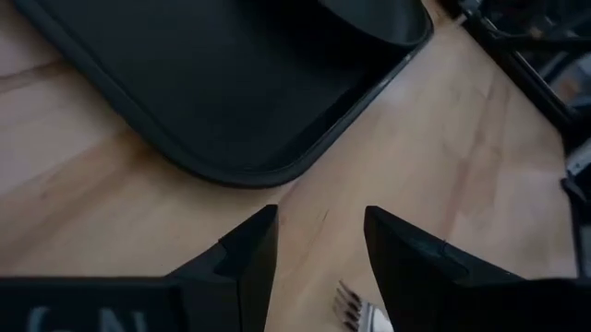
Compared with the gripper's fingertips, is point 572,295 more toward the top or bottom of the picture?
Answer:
Point 572,295 is closer to the bottom edge than the gripper's fingertips.
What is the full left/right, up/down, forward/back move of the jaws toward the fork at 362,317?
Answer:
1.4 inches to the right, 4.5 inches down and 2.5 inches forward, gripper frame.
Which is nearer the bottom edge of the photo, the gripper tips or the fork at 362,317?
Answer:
The fork at 362,317 is closer to the bottom edge than the gripper tips.
